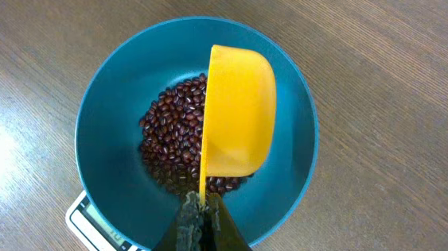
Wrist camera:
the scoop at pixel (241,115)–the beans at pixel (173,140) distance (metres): 0.14
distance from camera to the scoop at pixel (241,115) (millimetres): 102
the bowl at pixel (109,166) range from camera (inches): 8
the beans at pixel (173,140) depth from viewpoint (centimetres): 24
